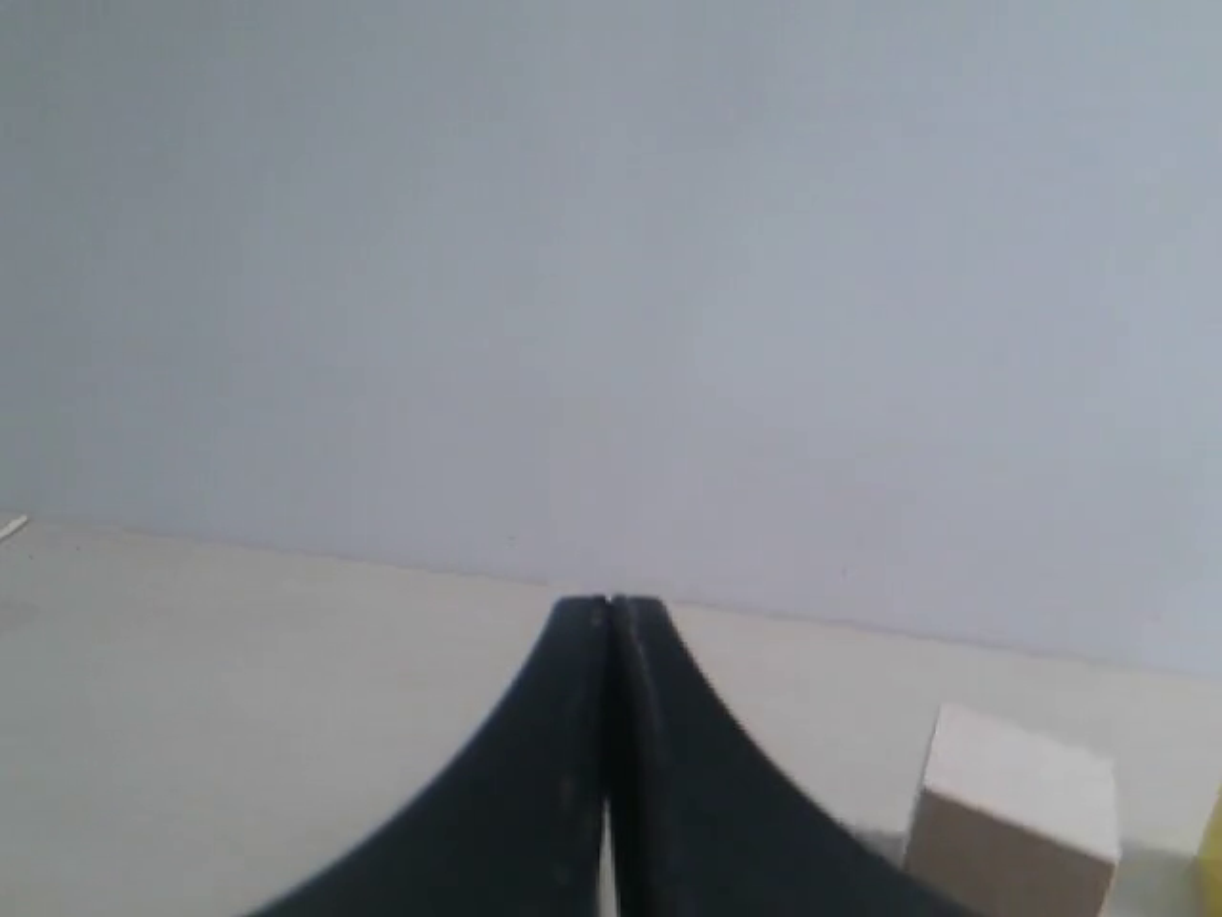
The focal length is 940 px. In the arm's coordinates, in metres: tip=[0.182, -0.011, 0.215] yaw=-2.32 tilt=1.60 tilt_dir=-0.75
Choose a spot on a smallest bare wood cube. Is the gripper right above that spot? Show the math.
Smallest bare wood cube: pixel (1016, 830)
Spot straight below the gripper: below the image
Error right in the image ≈ 0.198 m
Error up in the image ≈ 0.217 m
Image right, in the arm's axes = (cos(yaw), sin(yaw)) = (cos(-2.32), sin(-2.32)) = (-0.681, -0.732)
Image up, in the arm's axes = (-sin(yaw), cos(yaw)) = (0.732, -0.681)
Move = error right * image right + error up * image up = 0.198 * (-0.681, -0.732) + 0.217 * (0.732, -0.681) = (0.024, -0.293) m
New position = tip + move = (0.182, -0.011) + (0.024, -0.293) = (0.206, -0.304) m
Length of the move = sqrt(0.024^2 + (-0.293)^2) = 0.294 m
Lined up (within 0.02 m)? 0.294 >= 0.02, so no
